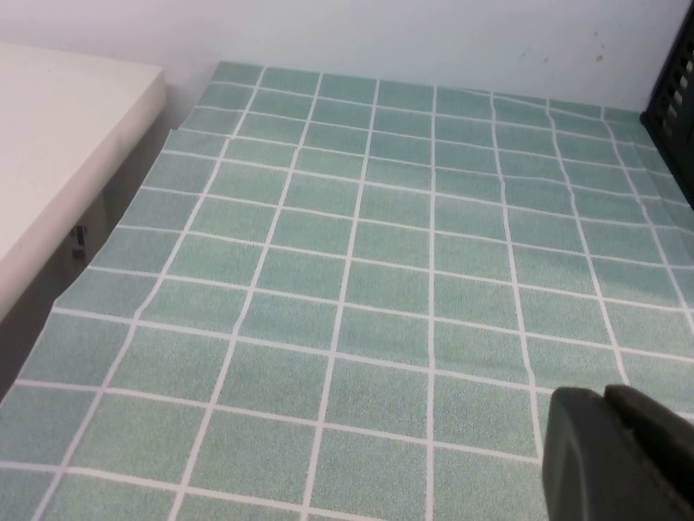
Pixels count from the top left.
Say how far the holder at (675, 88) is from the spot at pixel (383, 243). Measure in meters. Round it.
0.29
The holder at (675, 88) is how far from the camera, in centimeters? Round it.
51
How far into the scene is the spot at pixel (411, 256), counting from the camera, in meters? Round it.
0.38
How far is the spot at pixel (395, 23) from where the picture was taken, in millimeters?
532
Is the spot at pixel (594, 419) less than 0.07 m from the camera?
no
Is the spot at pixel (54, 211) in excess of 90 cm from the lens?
no
